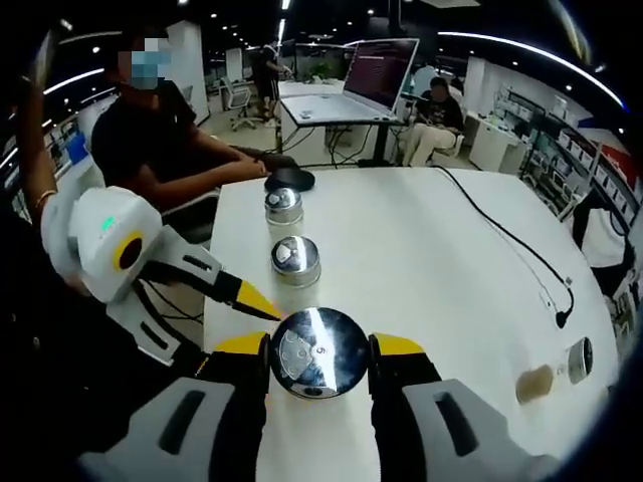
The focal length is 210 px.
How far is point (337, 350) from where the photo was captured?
0.099 metres

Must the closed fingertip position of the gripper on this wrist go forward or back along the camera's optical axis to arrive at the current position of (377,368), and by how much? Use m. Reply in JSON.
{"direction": "back", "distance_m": 0.053}

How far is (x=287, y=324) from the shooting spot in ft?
0.354

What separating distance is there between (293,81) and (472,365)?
367.1 centimetres

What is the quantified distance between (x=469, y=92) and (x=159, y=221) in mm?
6065

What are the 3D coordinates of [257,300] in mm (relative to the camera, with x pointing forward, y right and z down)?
(173, -53, 53)

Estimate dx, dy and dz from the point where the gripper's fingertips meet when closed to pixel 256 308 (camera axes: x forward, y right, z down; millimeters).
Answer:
(43, -65, 4)

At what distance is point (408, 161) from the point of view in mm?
1742

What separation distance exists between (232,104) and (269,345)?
12.373 feet

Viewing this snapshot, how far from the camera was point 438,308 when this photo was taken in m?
0.240

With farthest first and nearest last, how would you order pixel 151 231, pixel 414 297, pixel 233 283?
1. pixel 414 297
2. pixel 233 283
3. pixel 151 231

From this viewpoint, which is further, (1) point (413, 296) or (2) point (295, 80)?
(2) point (295, 80)

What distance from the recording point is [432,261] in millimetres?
295

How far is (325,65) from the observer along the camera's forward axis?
2.146 metres

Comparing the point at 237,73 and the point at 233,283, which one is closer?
the point at 233,283

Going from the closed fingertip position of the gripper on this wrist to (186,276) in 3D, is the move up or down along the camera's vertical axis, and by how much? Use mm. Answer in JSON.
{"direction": "up", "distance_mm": 25}

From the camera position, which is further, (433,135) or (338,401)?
(433,135)

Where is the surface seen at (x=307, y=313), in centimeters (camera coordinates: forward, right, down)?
(11.2, -0.6, 4.1)

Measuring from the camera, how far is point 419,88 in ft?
8.670

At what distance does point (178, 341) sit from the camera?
0.119 metres

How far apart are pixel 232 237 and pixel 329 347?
0.270 m

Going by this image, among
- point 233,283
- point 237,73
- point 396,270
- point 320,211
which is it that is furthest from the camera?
point 237,73

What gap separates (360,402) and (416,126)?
1.968m

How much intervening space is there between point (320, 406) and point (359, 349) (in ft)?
0.418

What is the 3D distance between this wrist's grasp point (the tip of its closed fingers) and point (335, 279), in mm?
145

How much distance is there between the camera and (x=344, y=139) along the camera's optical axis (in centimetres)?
235.1

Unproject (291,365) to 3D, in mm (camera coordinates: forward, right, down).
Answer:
(92, -14, 63)
